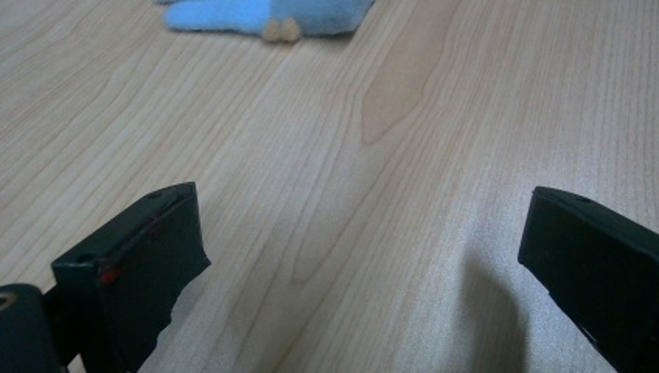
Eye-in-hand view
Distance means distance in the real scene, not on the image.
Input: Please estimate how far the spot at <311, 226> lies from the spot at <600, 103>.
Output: 12.5 cm
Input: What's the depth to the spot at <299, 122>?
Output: 14.0 cm
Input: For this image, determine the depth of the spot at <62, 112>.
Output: 15.4 cm
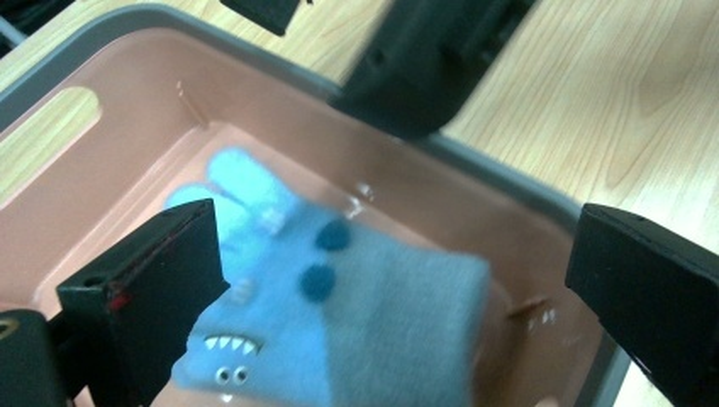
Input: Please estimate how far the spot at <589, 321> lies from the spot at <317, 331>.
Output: 9.1 cm
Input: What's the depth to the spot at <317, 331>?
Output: 13.1 cm
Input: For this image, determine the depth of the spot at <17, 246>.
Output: 20.4 cm
